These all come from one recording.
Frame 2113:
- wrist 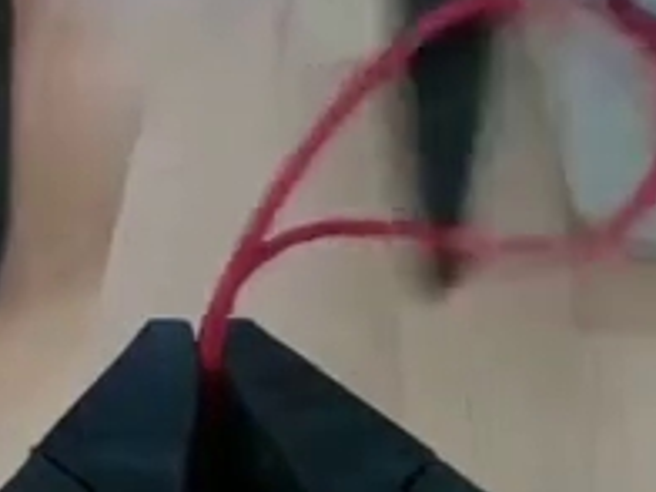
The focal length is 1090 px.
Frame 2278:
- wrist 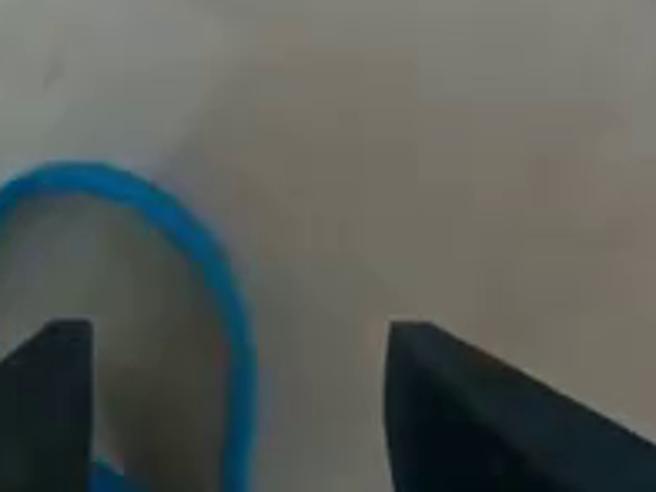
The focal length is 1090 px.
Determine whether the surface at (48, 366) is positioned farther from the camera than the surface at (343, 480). No
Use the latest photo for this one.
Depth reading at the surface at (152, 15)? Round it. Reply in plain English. It's about 0.12 m away.
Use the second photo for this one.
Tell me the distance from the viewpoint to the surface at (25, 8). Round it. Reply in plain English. The depth is 0.12 m.
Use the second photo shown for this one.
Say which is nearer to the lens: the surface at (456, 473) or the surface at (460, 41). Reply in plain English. The surface at (456, 473) sits closer.
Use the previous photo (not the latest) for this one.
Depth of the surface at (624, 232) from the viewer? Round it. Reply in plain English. Maybe 0.32 m.
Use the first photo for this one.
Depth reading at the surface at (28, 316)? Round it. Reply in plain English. Somewhere near 0.33 m.
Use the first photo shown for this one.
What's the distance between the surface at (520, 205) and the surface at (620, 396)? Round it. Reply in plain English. Around 0.07 m.
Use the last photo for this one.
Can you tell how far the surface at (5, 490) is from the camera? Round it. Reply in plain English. The surface at (5, 490) sits about 0.08 m away.
